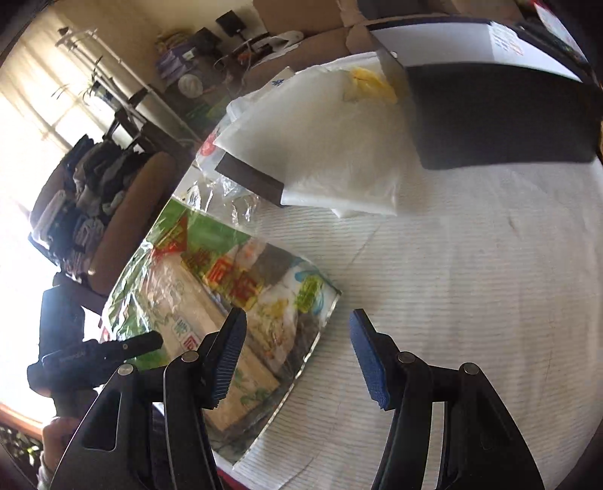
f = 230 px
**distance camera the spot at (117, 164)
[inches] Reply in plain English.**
I'd say 31.4 inches.

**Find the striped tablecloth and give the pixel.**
(471, 271)

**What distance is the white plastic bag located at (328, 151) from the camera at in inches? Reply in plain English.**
I'd say 9.9 inches.

